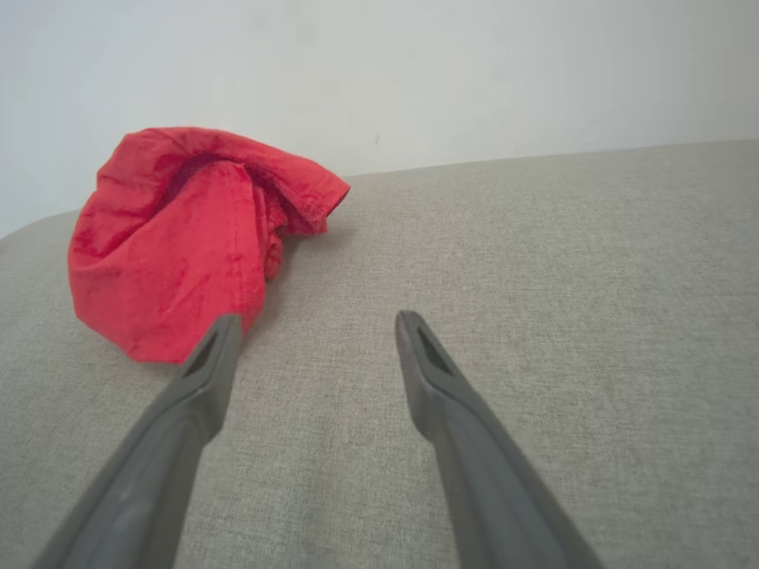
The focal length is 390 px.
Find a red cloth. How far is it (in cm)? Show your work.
Pixel: (200, 198)
Opposite edges: (108, 338), (256, 142)
Size in the image = √((256 − 108)² + (338 − 142)²) = 246 px
Real size ≈ 15.4 cm
Distance from the camera = focal length × real size ÷ size in the image = 390 × 15.4 ÷ 246 = 24.4 cm
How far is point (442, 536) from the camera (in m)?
0.141
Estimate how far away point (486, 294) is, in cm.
22.6
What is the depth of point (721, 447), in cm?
14.1
